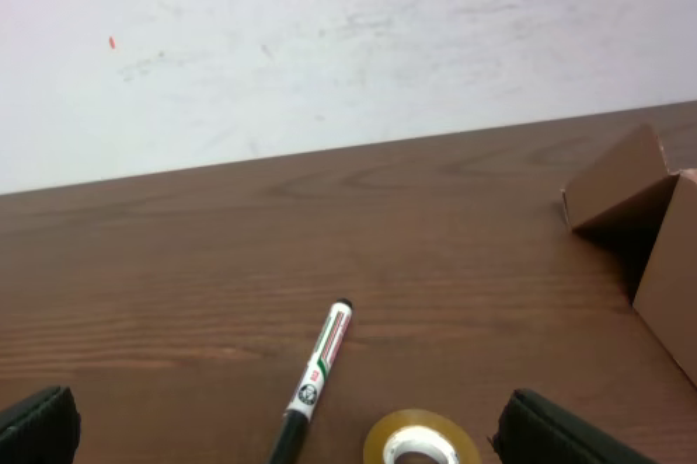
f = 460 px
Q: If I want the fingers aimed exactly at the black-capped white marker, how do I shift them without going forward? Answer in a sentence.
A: For a straight-on approach to the black-capped white marker, shift the end effector 0.9 centimeters to the right and 12.4 centimeters down.
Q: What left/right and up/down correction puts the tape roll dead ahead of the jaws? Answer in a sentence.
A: To center the tape roll on the tool axis, the gripper moves 7.0 centimeters to the right and 11.2 centimeters down.
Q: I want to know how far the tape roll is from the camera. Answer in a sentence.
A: The distance from the camera to the tape roll comes out to 23.1 centimeters.
